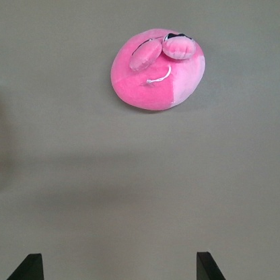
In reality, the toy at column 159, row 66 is 0.169m wide.
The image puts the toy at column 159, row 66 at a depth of 0.451m.
